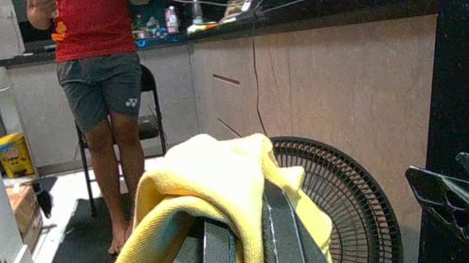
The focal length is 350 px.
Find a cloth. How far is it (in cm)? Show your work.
Position in the image: (99, 85)
Opposite edges: (67, 98), (140, 87)
Apparent size = √((140 - 67)² + (98 - 87)²) = 74 px
True size ≈ 29.1 cm
Depth = focal length · true size / apparent size = 350 · 29.1 / 74 = 137.6 cm
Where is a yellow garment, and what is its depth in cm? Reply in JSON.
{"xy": [209, 178], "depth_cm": 8.4}
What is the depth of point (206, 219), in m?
0.080
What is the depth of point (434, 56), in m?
0.468
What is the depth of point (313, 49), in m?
0.847
